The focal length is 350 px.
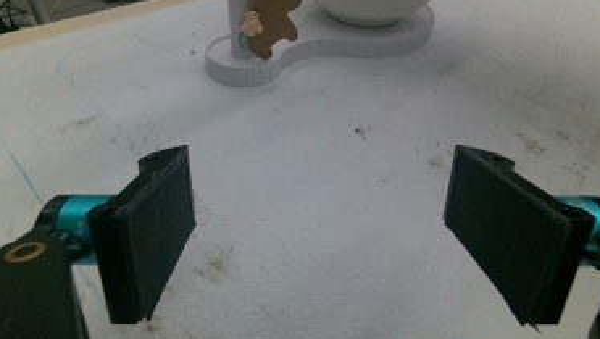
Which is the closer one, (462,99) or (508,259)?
(508,259)

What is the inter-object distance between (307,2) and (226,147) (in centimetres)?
21.4

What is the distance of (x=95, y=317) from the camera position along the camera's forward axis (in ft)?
0.44

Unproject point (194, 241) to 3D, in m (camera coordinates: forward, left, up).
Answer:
(0.166, 0.050, -0.034)

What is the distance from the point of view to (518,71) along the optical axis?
0.32m

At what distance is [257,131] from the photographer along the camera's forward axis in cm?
22.9

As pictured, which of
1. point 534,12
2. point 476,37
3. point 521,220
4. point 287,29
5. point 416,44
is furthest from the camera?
point 534,12

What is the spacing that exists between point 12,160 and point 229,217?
0.13m

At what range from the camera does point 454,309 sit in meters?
0.15

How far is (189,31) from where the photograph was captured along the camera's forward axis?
32.5 centimetres

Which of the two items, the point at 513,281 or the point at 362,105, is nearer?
the point at 513,281

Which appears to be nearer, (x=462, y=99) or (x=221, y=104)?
(x=221, y=104)

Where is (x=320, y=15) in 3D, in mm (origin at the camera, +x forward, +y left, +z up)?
(333, -19, 148)

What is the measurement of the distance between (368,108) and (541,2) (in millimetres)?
390

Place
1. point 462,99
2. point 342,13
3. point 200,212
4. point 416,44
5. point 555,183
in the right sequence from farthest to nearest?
point 416,44 > point 342,13 > point 462,99 > point 555,183 > point 200,212

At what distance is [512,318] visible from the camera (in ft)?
0.51

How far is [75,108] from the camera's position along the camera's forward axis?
229 millimetres

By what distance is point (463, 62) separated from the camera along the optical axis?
1.069ft

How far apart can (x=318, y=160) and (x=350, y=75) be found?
0.363 feet

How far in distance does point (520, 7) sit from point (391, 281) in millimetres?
455

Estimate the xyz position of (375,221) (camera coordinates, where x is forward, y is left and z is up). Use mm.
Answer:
(186, -39, -27)

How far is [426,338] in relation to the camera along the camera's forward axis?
0.476 ft

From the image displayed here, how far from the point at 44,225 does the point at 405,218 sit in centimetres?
16.0
